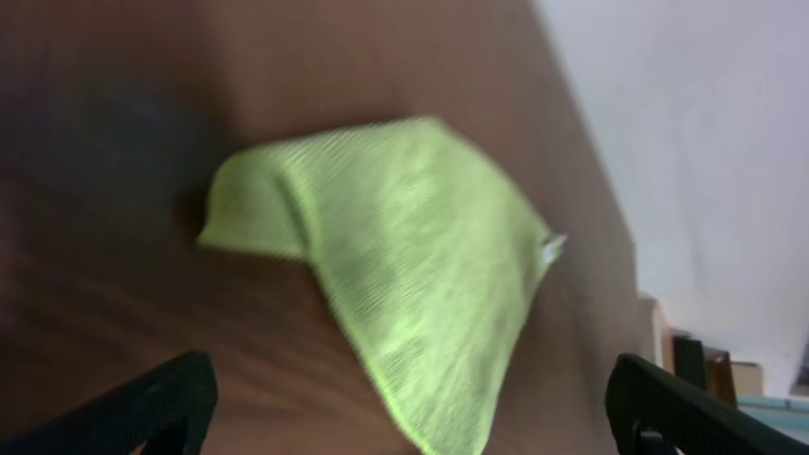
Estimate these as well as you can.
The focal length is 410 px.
### Do you know how far the fingertips are from the cloth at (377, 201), in cm?
Roughly 10.3 cm.

